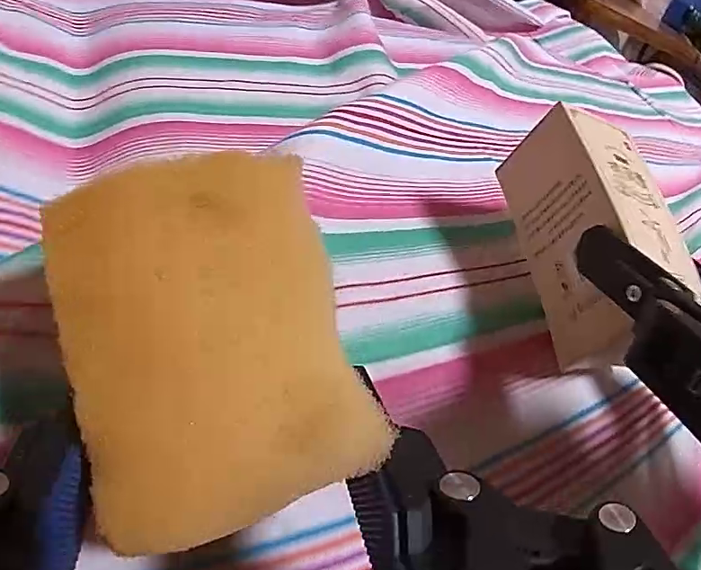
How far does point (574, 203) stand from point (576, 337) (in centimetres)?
5.0

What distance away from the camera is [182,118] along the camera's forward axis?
0.231m

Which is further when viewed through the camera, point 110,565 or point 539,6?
point 539,6

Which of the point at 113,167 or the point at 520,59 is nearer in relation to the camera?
the point at 113,167

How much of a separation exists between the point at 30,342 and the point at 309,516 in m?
0.089

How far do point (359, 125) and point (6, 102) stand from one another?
16.1 cm

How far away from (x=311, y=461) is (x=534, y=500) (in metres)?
0.117

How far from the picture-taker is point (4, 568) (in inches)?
2.19

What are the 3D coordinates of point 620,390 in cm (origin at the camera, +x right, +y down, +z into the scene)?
(12.3, 4.8, 22.4)

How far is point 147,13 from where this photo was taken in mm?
291

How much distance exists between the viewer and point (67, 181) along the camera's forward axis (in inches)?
7.51

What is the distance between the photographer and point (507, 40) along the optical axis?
0.432 meters

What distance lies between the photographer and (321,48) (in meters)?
0.326

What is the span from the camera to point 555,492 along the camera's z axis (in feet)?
0.576

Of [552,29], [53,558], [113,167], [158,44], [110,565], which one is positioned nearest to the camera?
[53,558]

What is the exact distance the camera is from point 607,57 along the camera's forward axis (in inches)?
26.63

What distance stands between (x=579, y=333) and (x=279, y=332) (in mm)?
145

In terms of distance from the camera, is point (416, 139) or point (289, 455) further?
point (416, 139)

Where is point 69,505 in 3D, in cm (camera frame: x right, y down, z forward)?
(-4.2, 3.7, 7.5)

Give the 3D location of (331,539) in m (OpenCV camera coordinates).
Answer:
(-0.002, 0.068, 0.137)

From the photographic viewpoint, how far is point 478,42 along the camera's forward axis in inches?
16.42

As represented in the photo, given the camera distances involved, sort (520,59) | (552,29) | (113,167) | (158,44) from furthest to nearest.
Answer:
(552,29) > (520,59) > (158,44) > (113,167)

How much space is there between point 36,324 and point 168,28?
0.223 metres
